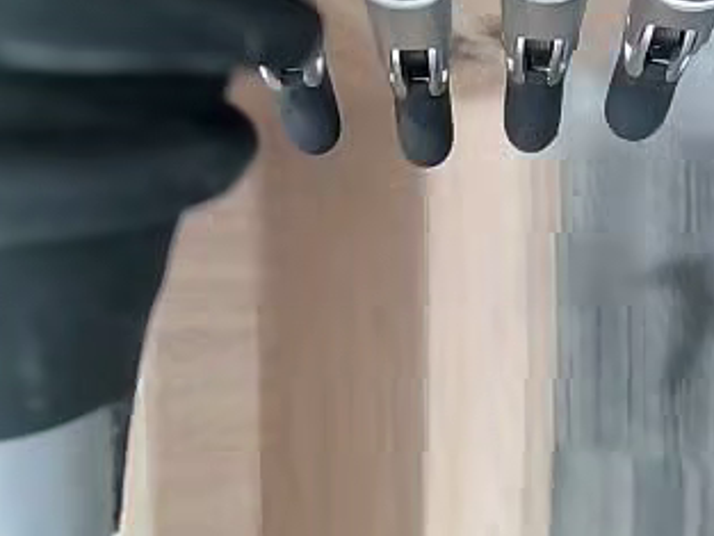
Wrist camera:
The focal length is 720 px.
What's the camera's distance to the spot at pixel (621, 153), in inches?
That's 25.7 inches.
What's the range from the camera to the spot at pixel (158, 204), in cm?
About 7.5 centimeters.
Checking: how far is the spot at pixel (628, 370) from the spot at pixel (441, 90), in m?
The distance is about 0.551 meters.
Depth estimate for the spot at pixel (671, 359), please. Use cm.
About 62.5 centimeters from the camera.
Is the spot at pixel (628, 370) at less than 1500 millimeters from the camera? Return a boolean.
True
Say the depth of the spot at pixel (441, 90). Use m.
Somewhere near 0.165 meters.
